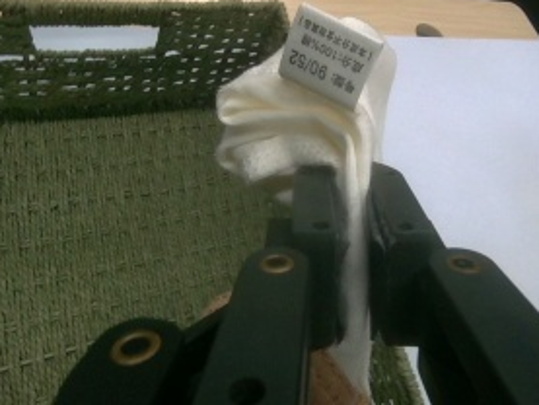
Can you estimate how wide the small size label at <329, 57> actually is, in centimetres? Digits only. 2.3
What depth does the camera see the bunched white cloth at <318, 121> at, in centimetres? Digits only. 10.5
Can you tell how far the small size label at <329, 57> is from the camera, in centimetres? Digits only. 10.1
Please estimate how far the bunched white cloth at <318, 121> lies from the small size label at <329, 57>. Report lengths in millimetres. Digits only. 16
